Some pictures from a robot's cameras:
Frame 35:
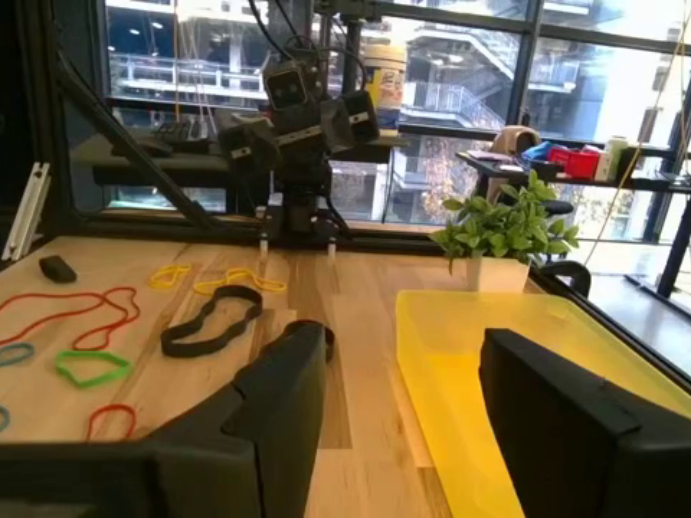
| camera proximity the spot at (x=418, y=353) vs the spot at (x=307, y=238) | spot at (x=418, y=353) |
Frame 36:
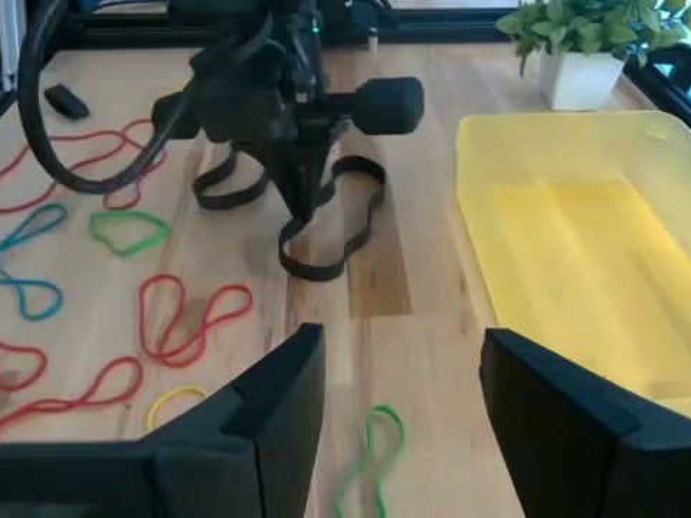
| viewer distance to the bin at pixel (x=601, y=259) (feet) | 1 |
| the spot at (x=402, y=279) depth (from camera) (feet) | 1 |
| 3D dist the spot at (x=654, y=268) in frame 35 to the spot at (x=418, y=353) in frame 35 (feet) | 13 |
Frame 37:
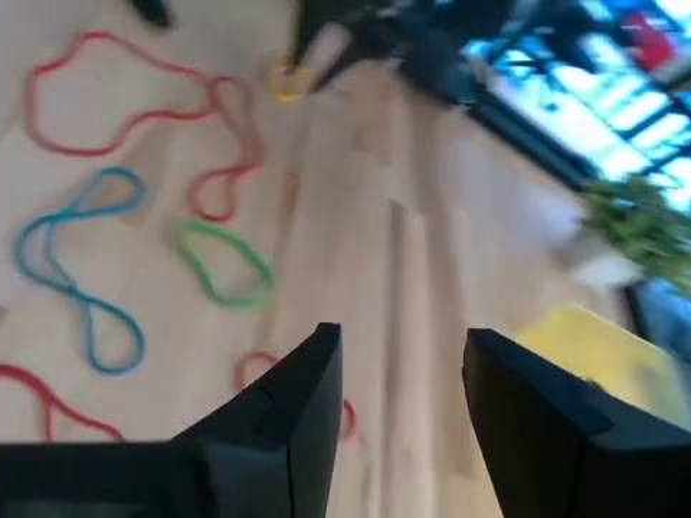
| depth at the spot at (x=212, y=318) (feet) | 1 |
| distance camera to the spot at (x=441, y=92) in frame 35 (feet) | 10 |
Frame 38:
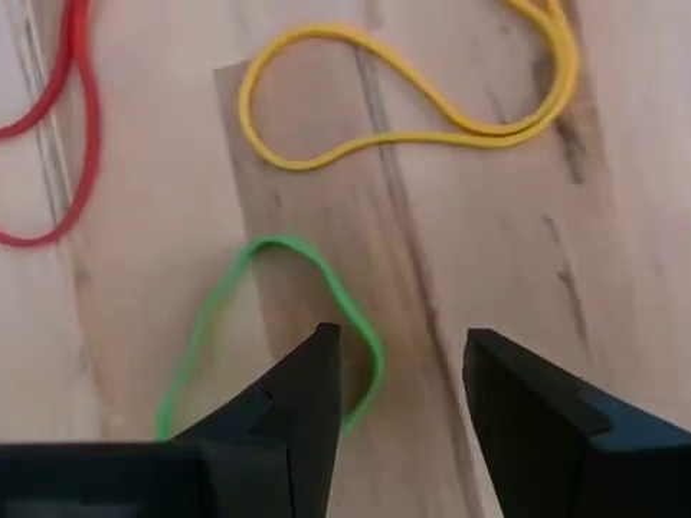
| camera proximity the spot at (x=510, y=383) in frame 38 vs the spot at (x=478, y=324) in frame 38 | spot at (x=510, y=383) in frame 38 |
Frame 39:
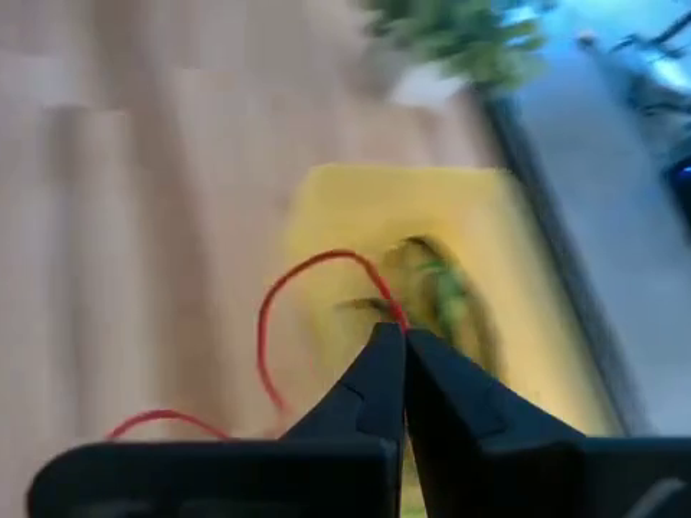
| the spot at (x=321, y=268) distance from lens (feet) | 1 |
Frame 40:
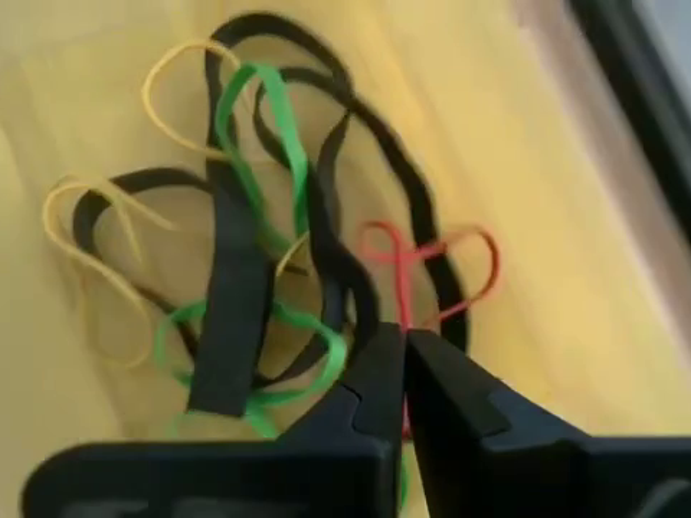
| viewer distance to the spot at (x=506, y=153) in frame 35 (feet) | 10 |
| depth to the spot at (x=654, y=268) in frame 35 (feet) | 11 |
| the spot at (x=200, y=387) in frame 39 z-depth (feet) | 1 |
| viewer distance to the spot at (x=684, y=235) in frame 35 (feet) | 9 |
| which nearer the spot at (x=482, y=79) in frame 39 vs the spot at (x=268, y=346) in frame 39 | spot at (x=268, y=346) in frame 39 |
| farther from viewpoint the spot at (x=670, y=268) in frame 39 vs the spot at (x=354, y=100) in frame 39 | spot at (x=670, y=268) in frame 39 |
